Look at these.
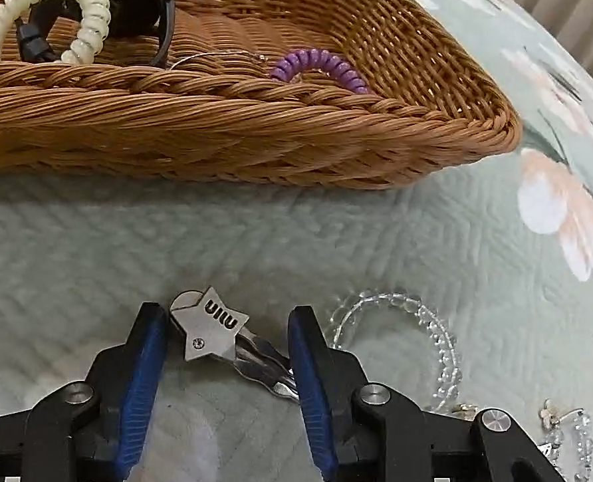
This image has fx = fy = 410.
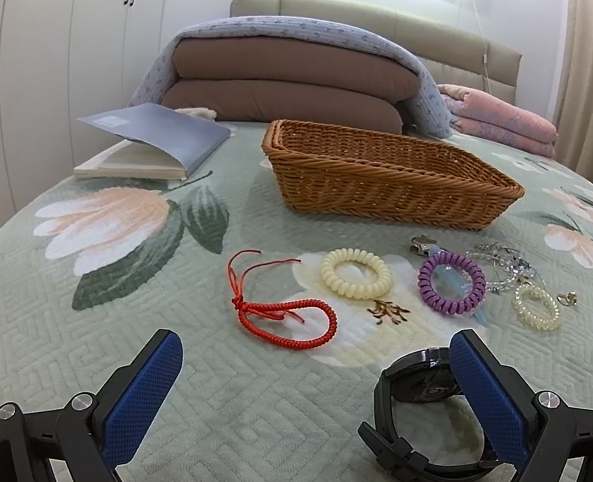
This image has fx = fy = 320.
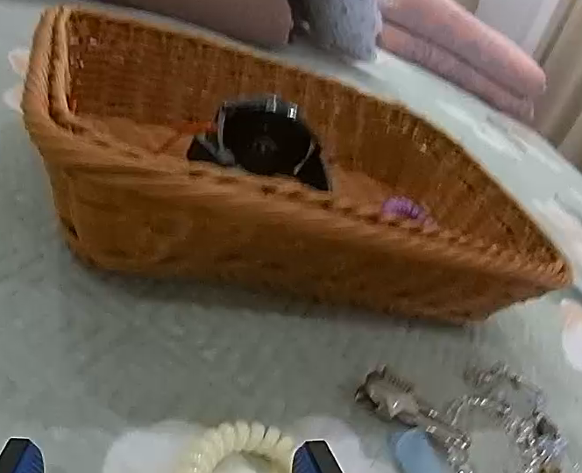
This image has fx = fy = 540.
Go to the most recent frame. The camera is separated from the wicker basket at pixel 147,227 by 17.6cm.
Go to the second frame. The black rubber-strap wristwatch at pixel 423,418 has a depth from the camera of 13.2cm.
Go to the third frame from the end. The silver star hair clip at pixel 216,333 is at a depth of 11.6cm.
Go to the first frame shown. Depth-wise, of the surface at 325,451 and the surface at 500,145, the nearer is the surface at 325,451.
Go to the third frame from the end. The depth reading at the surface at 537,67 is 55.2cm.
